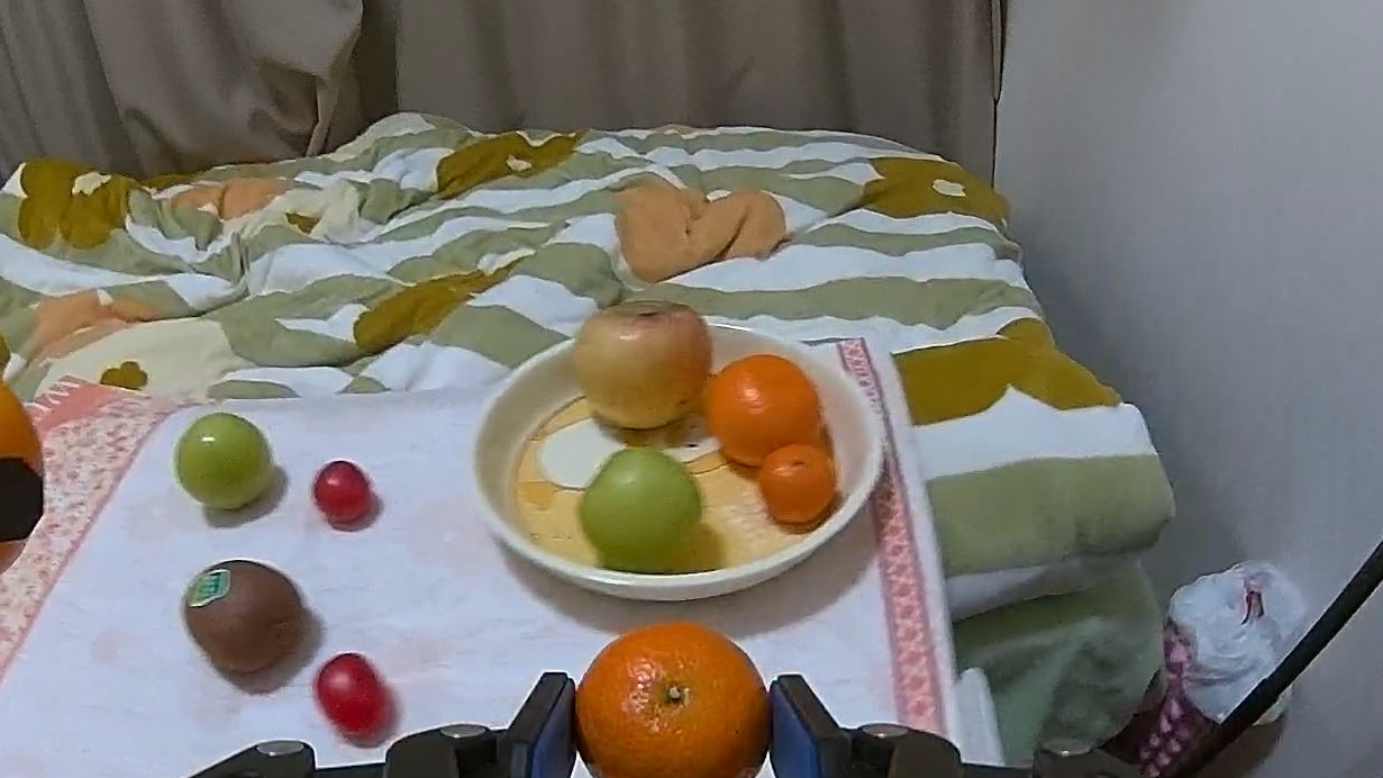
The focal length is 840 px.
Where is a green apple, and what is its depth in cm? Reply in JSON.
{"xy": [639, 506], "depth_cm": 34.6}
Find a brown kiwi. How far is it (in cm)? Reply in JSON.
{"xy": [239, 607], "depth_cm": 32.7}
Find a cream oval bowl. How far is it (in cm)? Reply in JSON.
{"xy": [539, 389], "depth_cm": 45.4}
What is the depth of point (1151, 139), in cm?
80.0
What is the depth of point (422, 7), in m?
1.265
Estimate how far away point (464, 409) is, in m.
0.483
